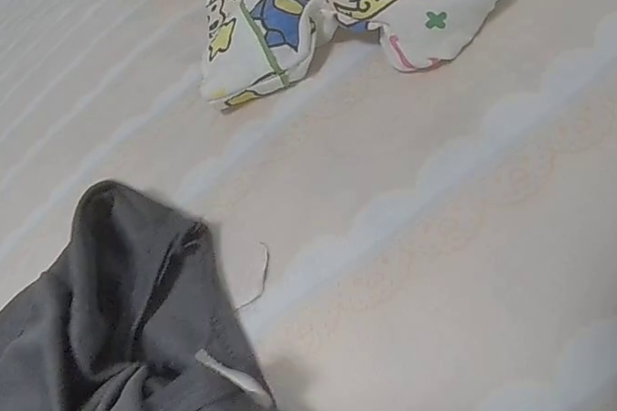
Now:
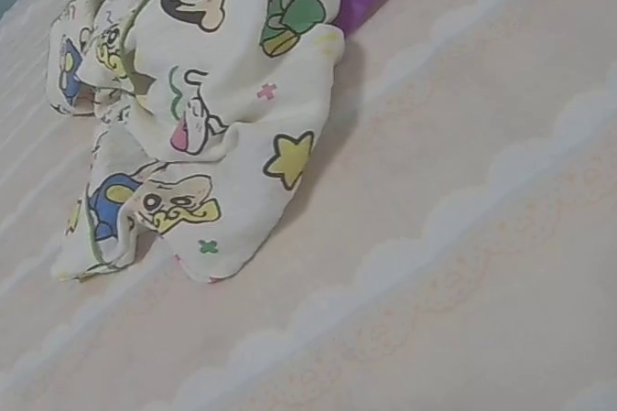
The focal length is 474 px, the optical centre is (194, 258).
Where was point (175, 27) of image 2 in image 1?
out of view
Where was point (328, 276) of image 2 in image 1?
[566, 43]
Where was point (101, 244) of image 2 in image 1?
[274, 51]
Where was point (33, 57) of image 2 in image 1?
out of view
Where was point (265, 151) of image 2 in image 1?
out of view
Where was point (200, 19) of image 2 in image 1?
out of view
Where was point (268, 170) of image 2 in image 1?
out of view
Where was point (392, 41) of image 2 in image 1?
out of view
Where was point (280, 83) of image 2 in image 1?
out of view
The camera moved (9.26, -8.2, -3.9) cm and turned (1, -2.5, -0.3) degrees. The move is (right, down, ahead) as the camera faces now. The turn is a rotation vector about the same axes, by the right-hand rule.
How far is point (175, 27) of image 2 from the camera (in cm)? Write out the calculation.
In image 1: out of view, so can't triangulate
Depth ≈ 20.8 cm
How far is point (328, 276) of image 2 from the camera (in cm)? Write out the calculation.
In image 1: (566, 43)
Lens distortion: too large to triangulate
Depth ≈ 17.1 cm
